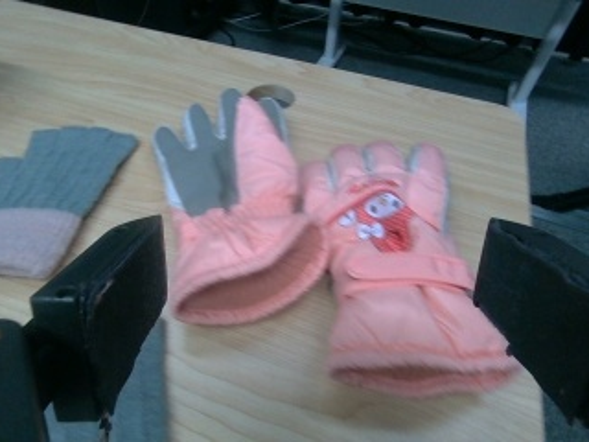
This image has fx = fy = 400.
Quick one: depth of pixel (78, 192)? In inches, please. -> approx. 11.5 inches
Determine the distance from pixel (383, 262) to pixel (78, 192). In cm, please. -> approx. 22.6 centimeters
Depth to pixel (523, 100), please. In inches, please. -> approx. 59.0 inches
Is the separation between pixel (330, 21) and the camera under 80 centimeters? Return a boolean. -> false
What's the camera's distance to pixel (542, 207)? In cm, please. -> approx. 117.6 centimeters
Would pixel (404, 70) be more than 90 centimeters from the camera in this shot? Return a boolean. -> true
